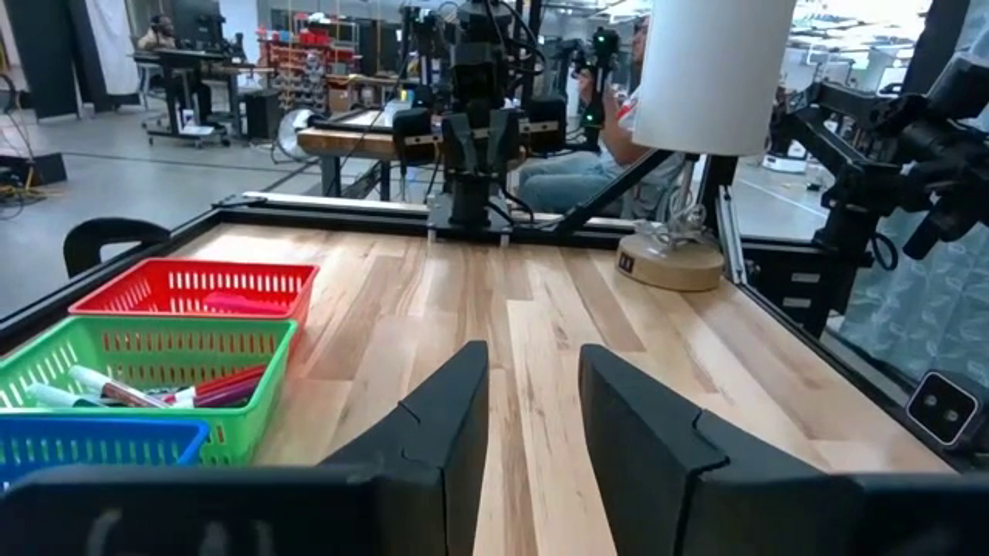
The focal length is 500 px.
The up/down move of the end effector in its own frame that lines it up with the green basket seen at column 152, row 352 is 0.114 m down.
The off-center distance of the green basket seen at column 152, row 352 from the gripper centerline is 0.259 m to the left.
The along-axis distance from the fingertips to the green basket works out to 0.219 m.
